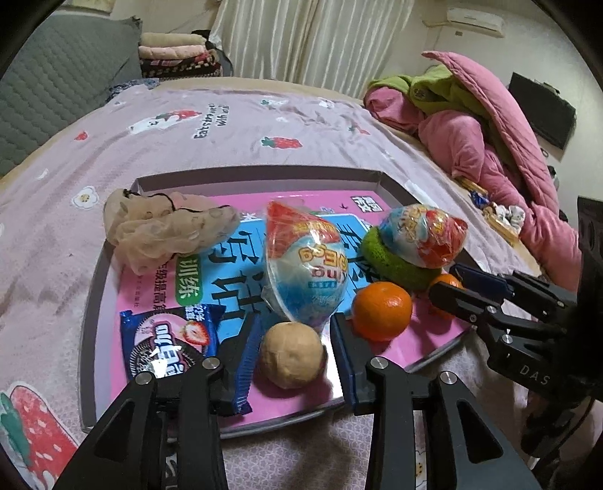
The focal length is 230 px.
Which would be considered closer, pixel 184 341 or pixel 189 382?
pixel 189 382

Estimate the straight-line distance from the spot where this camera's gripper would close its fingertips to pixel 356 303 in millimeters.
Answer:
37

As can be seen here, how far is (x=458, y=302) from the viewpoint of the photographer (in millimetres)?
123

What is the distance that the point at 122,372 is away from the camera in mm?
93

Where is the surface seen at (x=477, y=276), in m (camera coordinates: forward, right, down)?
(0.147, 0.146, 0.014)

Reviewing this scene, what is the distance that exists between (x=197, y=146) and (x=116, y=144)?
156 millimetres

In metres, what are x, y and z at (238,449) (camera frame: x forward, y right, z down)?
(0.085, -0.030, 0.095)

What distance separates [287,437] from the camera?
9.5 cm

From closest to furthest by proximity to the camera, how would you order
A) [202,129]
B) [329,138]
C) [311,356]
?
[311,356]
[202,129]
[329,138]

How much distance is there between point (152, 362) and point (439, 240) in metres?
0.191

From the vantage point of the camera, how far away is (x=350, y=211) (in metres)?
0.249

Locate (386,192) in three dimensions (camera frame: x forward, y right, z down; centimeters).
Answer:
(28.4, 11.7, -8.7)

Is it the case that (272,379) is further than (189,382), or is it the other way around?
(272,379)

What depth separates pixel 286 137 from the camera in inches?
15.52

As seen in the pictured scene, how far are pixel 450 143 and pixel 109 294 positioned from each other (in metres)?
0.760

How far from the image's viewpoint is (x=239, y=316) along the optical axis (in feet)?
0.460

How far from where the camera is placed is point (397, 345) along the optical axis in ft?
0.462

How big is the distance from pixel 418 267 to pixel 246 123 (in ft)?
1.375

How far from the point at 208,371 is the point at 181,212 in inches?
3.88

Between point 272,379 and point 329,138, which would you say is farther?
point 329,138

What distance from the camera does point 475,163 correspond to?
1.426 ft

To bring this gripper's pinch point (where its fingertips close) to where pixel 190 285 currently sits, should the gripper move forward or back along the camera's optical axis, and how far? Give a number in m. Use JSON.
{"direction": "forward", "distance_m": 0.020}

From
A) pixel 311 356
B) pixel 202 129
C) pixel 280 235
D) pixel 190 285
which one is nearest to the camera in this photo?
pixel 311 356

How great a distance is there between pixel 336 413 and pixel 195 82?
1356 millimetres

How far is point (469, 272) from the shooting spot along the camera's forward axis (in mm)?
153

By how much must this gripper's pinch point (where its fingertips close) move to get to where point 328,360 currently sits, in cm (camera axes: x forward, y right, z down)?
(-0.2, 1.9, 2.6)

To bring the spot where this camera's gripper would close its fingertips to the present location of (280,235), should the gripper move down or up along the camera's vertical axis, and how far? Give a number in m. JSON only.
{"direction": "up", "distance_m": 0.047}
